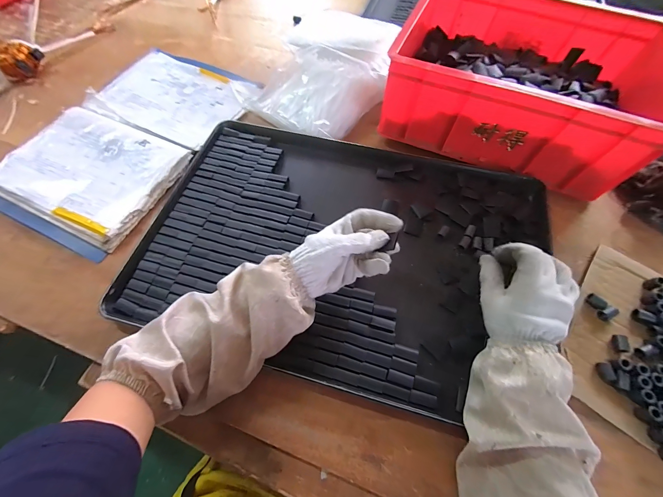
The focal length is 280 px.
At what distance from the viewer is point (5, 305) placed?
407 millimetres

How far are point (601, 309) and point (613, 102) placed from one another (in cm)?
37.9

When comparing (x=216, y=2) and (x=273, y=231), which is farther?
(x=216, y=2)

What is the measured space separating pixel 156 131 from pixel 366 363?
0.590 m

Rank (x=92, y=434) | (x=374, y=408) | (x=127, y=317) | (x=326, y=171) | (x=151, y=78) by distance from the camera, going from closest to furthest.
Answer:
1. (x=92, y=434)
2. (x=374, y=408)
3. (x=127, y=317)
4. (x=326, y=171)
5. (x=151, y=78)

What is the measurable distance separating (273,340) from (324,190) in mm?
281

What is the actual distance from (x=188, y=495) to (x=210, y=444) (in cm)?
14.9

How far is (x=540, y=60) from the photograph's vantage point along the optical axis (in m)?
0.543

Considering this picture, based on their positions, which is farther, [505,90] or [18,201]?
[18,201]

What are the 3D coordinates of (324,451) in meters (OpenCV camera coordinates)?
(-0.008, 0.234, 0.326)

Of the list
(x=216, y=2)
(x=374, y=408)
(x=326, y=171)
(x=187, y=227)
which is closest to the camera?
(x=374, y=408)

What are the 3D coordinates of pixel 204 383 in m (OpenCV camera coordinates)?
(-0.142, 0.152, 0.318)

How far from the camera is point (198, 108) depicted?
597 millimetres

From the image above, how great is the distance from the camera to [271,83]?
574 mm

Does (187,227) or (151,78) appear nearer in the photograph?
(187,227)

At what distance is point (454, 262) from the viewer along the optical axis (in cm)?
42.6

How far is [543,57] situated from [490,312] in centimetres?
53.3

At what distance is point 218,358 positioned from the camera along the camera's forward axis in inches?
11.97

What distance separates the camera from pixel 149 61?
0.666 metres

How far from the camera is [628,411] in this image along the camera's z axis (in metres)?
0.331

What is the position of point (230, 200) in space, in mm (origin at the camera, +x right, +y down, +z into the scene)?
(-166, -79, 469)

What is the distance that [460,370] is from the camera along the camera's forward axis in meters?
0.355

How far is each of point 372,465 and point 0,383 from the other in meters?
1.584
